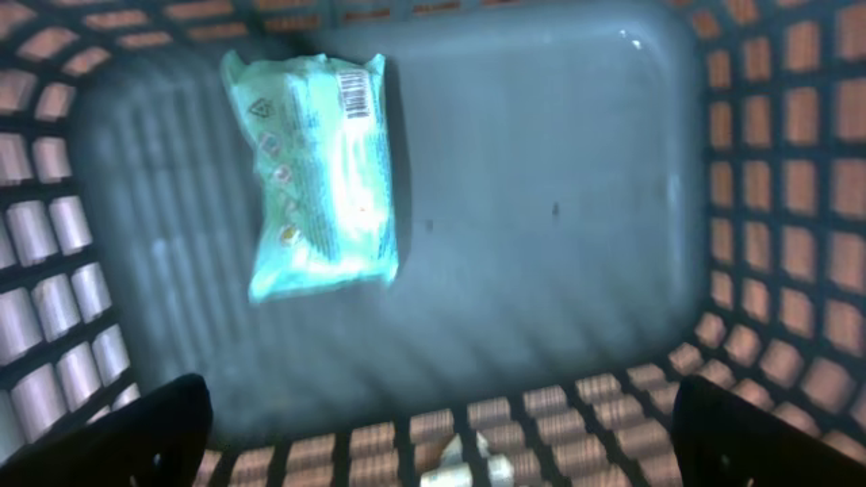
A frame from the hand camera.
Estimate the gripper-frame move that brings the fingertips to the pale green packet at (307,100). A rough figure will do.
Left: 6 cm, then up: 4 cm, then forward: 16 cm.
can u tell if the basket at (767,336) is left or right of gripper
Right.
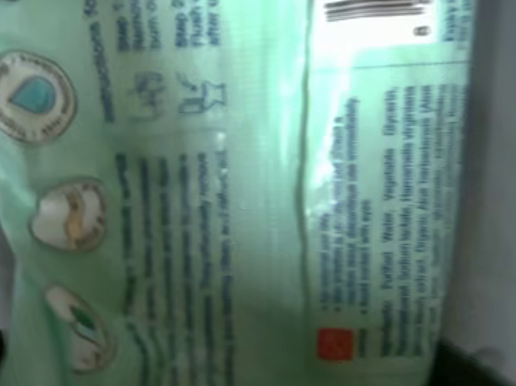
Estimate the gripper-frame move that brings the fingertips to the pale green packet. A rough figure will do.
Right: 0 cm, then up: 2 cm, then back: 2 cm.
